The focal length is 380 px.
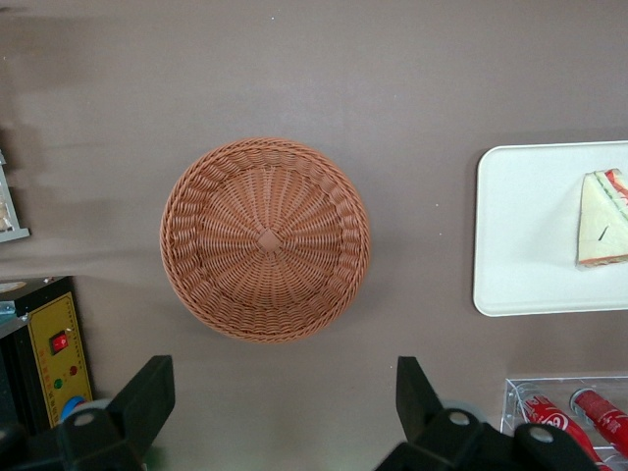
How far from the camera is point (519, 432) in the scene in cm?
9.8

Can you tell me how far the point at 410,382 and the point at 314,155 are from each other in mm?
421

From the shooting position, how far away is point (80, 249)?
58.5 cm

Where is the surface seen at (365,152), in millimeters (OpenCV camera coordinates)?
(72, -130, 563)

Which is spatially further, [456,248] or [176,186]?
[456,248]

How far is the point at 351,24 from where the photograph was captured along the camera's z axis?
53.0cm

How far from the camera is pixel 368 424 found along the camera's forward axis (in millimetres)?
650

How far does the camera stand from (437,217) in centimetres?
58.3

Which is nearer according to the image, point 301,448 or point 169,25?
point 169,25

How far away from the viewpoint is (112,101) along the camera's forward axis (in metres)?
0.544

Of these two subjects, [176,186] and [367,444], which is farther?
[367,444]

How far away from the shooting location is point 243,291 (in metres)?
0.587

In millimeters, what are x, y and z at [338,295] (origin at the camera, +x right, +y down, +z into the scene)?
(31, 81, 557)

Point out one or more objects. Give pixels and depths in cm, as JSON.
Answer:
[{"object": "basket", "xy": [265, 238], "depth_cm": 57.5}, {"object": "tray", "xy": [519, 226], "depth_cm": 58.6}, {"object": "sandwich", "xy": [601, 218], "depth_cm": 54.8}]

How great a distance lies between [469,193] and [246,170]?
336 millimetres

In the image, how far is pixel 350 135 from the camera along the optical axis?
1.831 ft

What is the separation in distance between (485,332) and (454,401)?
0.436ft

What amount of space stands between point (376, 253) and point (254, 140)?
0.814 feet
